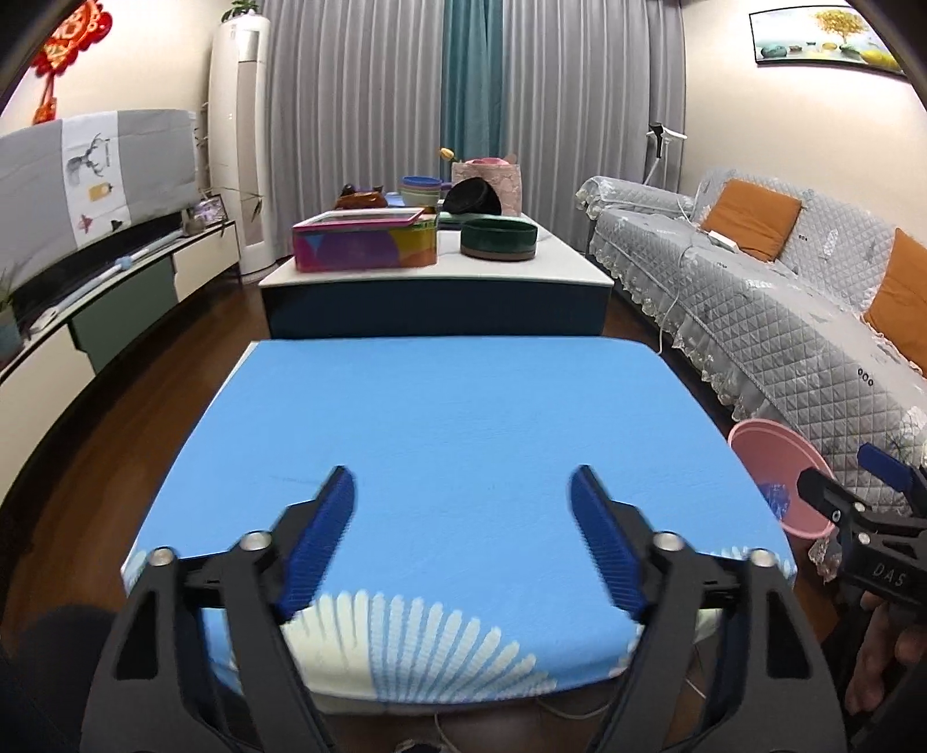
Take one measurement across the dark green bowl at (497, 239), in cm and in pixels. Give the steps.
Physical size ≈ 13.5 cm
Opposite edges: (460, 237), (536, 240)
Size in the image = √((536 - 460)² + (240 - 237)²) = 76 px
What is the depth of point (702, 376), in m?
0.93
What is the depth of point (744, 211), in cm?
115.0
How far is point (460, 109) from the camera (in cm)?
174.5
